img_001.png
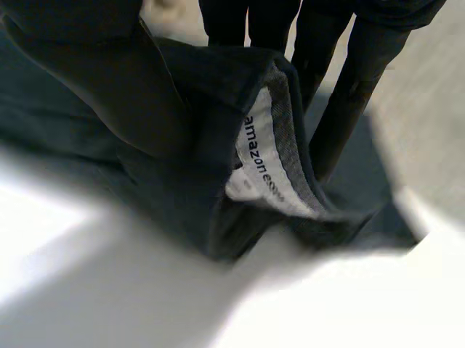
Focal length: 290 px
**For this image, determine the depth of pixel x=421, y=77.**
approximately 55.1 cm

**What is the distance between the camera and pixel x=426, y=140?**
approximately 57.2 cm

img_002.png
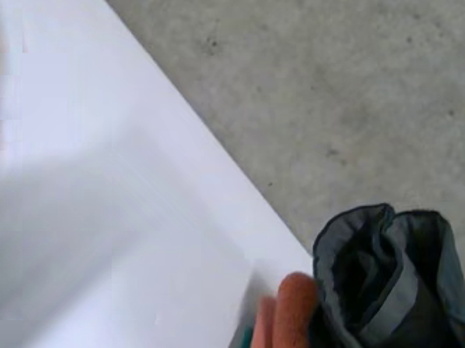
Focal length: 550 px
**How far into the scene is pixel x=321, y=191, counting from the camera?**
approximately 71.7 cm

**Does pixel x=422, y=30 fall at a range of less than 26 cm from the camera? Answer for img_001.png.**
no

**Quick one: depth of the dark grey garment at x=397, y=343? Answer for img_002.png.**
approximately 32.2 cm

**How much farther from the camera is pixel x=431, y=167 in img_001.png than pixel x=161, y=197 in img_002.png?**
8.5 cm

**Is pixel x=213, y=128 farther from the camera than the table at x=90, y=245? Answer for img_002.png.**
yes

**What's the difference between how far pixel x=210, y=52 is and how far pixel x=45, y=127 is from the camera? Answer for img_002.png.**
approximately 28.8 cm

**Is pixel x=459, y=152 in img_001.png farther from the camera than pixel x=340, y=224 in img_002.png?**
yes

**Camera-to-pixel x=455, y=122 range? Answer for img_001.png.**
approximately 54.2 cm

